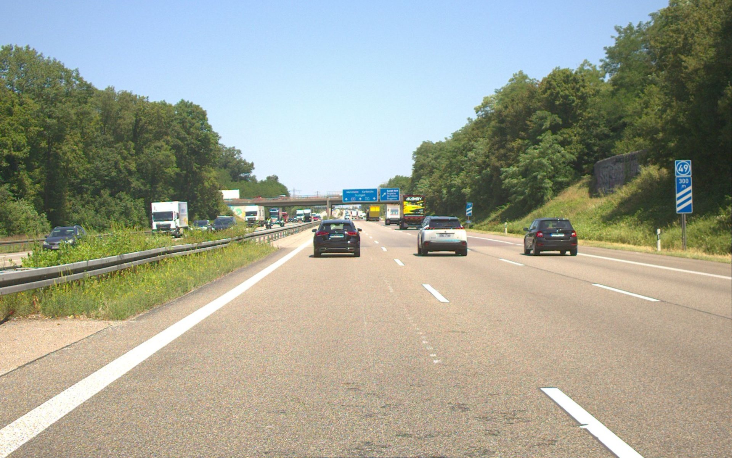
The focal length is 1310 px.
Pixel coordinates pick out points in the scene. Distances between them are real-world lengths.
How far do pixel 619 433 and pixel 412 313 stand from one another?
1114 cm

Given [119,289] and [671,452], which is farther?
[119,289]

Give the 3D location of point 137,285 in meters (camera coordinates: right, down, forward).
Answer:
(-4.24, 1.13, 24.44)

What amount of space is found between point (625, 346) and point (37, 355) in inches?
264

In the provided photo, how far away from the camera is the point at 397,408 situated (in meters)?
10.3

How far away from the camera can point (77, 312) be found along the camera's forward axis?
19175mm

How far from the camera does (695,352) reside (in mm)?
14631

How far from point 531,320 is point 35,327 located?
705cm

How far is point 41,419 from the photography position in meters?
9.73

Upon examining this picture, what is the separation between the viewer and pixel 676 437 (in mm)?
8929

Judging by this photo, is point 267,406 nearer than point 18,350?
Yes

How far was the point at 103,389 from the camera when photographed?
37.4ft

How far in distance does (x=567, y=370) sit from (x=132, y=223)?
20.1 meters

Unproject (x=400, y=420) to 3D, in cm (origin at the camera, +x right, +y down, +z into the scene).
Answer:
(28, 145, 972)

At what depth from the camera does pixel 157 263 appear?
3200 cm

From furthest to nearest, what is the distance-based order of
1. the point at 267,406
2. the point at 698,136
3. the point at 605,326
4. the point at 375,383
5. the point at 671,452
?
the point at 698,136
the point at 605,326
the point at 375,383
the point at 267,406
the point at 671,452

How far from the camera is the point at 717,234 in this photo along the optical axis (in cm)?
5174

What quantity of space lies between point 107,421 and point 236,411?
1.13 meters

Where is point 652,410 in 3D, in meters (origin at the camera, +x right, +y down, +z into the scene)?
(2.27, 1.45, 10.28)

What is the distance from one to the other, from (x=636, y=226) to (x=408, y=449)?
67209 millimetres

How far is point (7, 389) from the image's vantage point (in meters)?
11.4

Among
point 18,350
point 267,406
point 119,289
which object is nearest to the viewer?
point 267,406

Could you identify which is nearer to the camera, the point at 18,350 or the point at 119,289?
the point at 18,350
